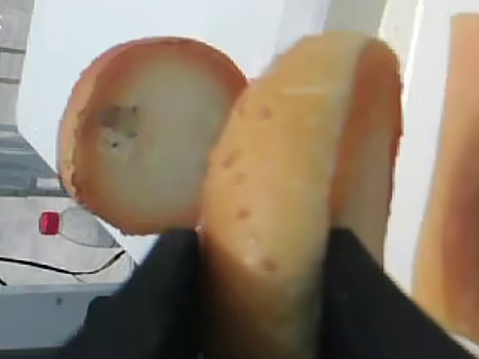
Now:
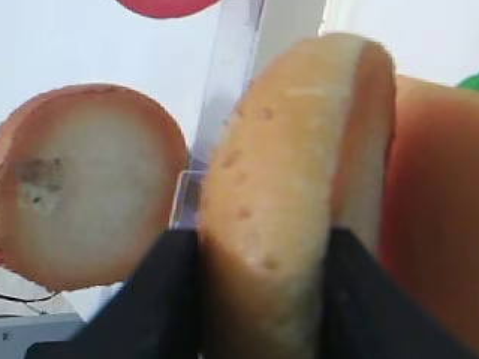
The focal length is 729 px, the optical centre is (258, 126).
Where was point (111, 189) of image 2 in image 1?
[182, 138]
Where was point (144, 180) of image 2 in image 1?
[213, 131]
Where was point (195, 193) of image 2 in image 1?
hidden
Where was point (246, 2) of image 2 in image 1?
out of view
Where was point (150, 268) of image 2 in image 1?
on the gripper
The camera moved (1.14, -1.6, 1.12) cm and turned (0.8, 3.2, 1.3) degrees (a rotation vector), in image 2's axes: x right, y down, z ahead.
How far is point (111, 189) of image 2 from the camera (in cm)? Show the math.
In image 1: (182, 138)
Lens distortion: small
Without the rotation = (182, 138) rotated by (-0.8, -3.2, -1.3) degrees = (141, 151)
Disparity in y = 151 - 189 = -38 px
Pixels from centre = 151 - 126 = 25 px
Depth = (focal length × move down - pixels from centre × move ahead) / disparity = (729 × (-1.6) - 25 × 1.12) / (-38) = (-1166.4 - 28) / (-38) = -1194.4 / (-38) = 31.4 cm
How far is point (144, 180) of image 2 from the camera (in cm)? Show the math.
In image 1: (213, 131)
Lens distortion: small
Without the rotation = (213, 131) rotated by (-0.8, -3.2, -1.3) degrees = (172, 143)
Disparity in y = 143 - 180 = -37 px
Pixels from centre = 143 - 126 = 17 px
Depth = (focal length × move down - pixels from centre × move ahead) / disparity = (729 × (-1.6) - 17 × 1.12) / (-37) = (-1166.4 - 19.04) / (-37) = -1185.44 / (-37) = 32.0 cm
